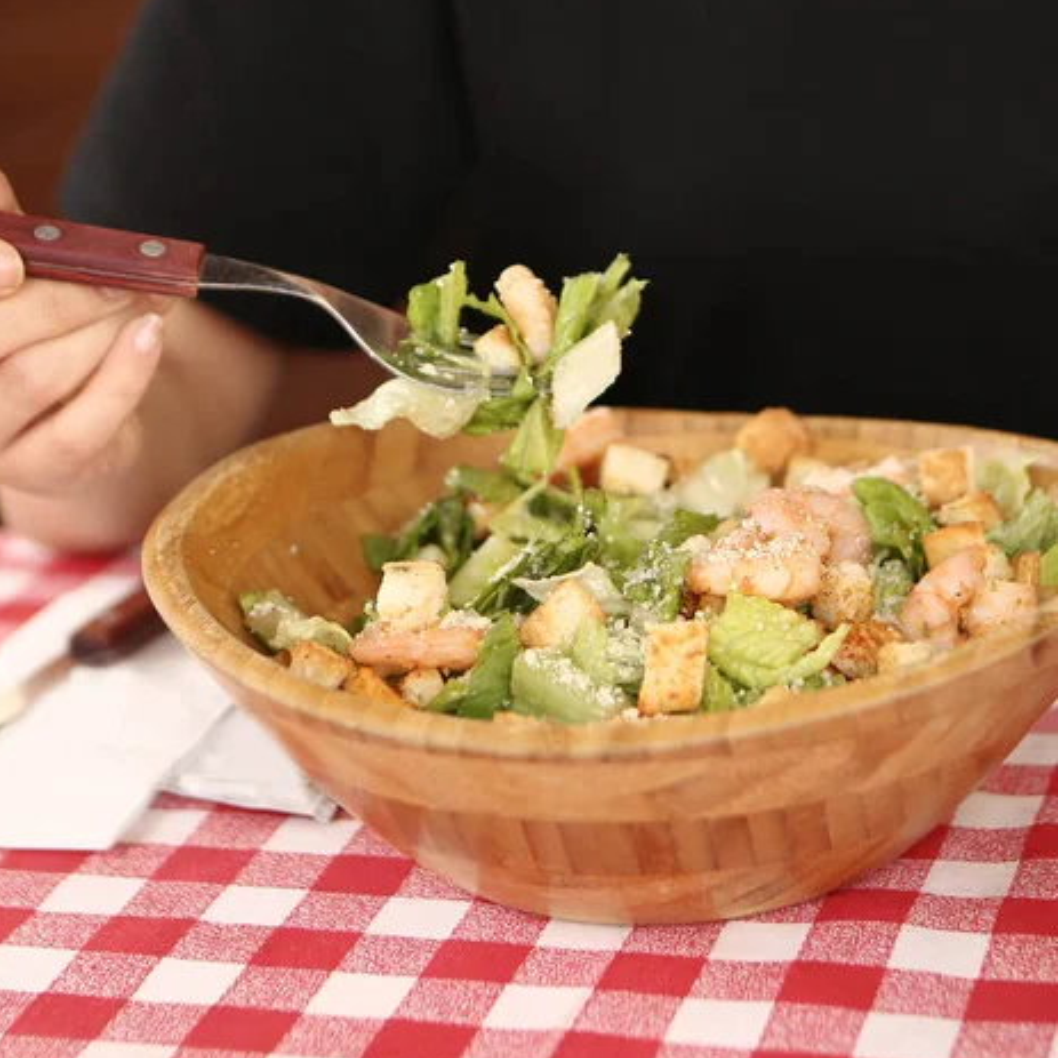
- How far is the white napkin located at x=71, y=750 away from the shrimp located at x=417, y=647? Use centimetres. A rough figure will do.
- 12 centimetres
